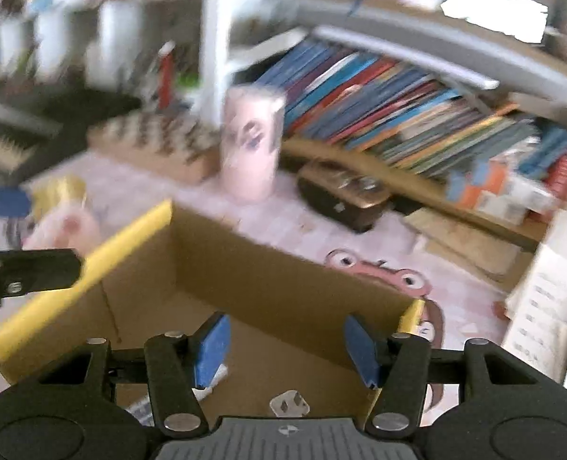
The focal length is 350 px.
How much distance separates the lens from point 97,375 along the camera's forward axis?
0.217 ft

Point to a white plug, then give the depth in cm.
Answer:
[290,404], 26.2 cm

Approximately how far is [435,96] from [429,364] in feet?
1.859

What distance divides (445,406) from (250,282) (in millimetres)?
232

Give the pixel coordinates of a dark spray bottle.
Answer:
[140,409]

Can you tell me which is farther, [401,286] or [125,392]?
[401,286]

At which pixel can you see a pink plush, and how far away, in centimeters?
(62, 229), 34.5 centimeters

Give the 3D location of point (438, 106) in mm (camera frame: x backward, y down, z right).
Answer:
(-540, -212, 264)

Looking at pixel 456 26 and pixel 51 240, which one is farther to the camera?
pixel 456 26

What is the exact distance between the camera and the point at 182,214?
12.47 inches

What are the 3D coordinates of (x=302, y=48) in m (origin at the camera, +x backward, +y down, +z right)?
(-0.599, -0.337, 0.035)

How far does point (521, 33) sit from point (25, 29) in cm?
169.1

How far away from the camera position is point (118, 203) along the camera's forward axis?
50.5cm

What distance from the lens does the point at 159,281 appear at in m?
0.347

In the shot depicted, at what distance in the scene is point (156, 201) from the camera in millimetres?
521

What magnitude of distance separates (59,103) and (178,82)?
336 millimetres

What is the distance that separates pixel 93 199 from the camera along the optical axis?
508 millimetres

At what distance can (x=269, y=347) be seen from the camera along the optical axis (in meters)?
0.341

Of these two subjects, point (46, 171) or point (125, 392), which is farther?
point (46, 171)

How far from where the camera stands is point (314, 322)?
12.11 inches
